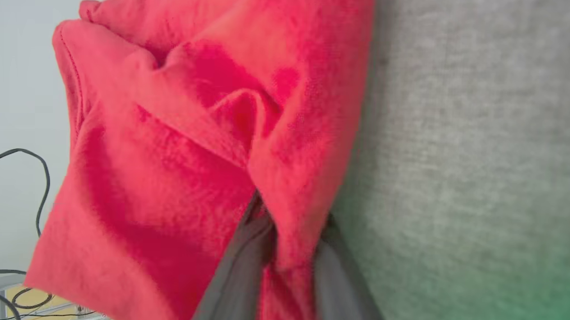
| the spot at x=139, y=228 camera depth | 125mm |
| est. distance the spot at x=137, y=196 to the spot at x=151, y=31 | 84mm |
| real distance the spot at x=139, y=228 to the spot at x=105, y=198 | 26mm |
| the spot at x=120, y=221 distance from lens | 128mm |
